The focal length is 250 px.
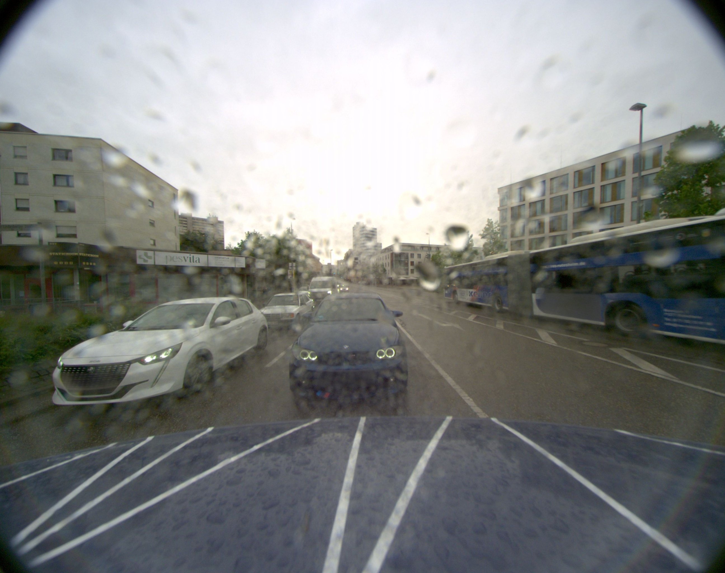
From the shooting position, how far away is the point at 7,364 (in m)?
4.27

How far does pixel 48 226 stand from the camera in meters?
27.1

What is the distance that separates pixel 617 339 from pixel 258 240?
4543 centimetres

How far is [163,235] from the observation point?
1519 inches

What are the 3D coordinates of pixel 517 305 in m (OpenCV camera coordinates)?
(6.75, 0.70, 11.23)

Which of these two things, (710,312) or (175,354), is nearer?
(175,354)

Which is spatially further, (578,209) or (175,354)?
(578,209)

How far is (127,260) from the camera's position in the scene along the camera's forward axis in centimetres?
1449

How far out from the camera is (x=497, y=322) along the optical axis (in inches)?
418

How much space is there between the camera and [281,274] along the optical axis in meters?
41.1

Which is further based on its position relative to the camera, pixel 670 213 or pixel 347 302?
pixel 670 213

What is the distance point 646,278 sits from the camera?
705cm

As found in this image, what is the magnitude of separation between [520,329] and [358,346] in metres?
7.76

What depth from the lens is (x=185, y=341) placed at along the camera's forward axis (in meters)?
4.04

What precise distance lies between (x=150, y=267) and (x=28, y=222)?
25.8 m

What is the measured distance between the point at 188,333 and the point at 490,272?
13441mm

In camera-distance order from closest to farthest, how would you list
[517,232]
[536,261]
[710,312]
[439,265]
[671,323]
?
[710,312] → [671,323] → [536,261] → [439,265] → [517,232]

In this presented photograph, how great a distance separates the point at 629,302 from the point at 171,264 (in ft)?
70.1

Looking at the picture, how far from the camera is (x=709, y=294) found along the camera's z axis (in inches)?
207

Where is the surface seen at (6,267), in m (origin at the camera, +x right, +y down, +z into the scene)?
(-18.79, -1.16, 13.37)

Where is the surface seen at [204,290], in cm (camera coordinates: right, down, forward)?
(-1190, 7, 1900)

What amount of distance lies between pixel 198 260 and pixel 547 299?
19857 mm

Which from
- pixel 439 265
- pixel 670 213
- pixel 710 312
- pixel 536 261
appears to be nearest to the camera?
pixel 710 312
